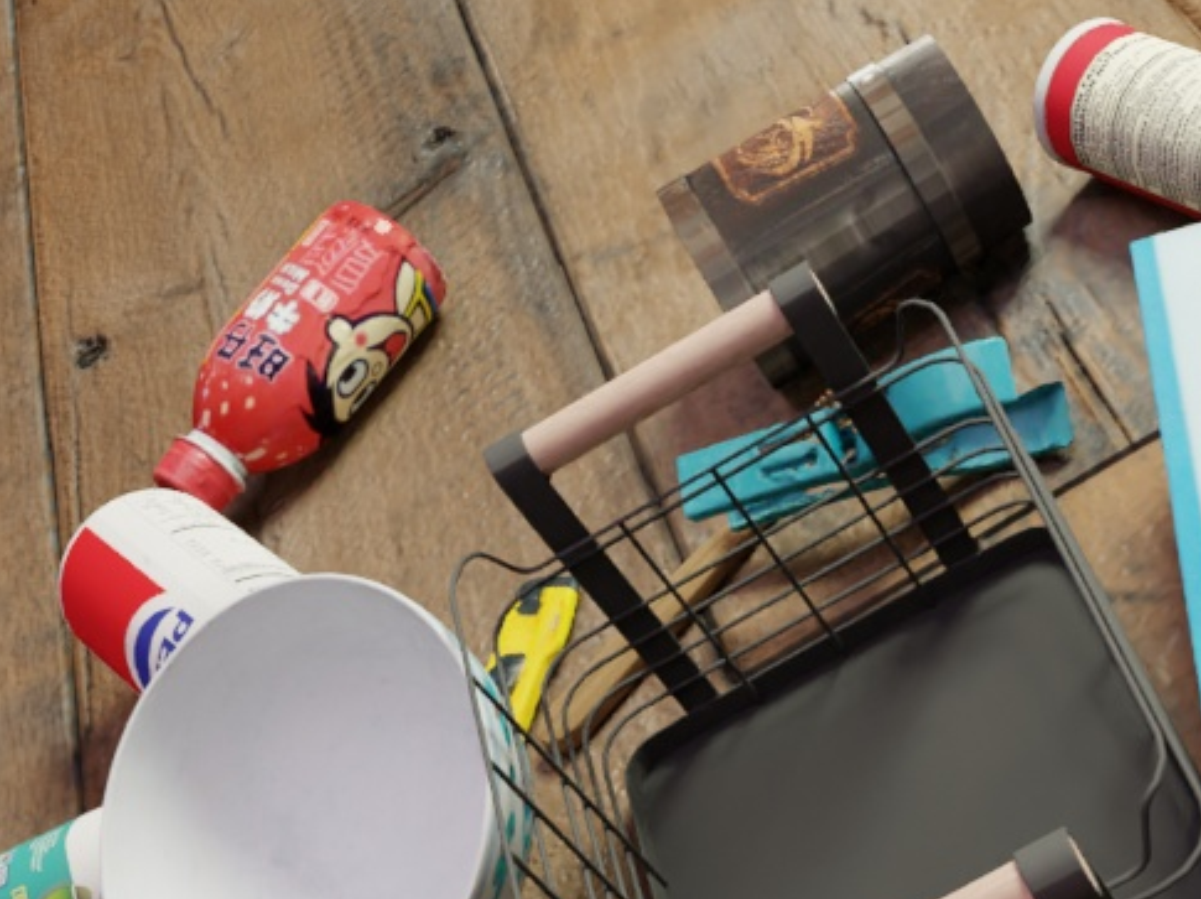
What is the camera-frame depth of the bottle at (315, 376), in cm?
91.0
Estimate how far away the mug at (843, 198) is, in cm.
80.7
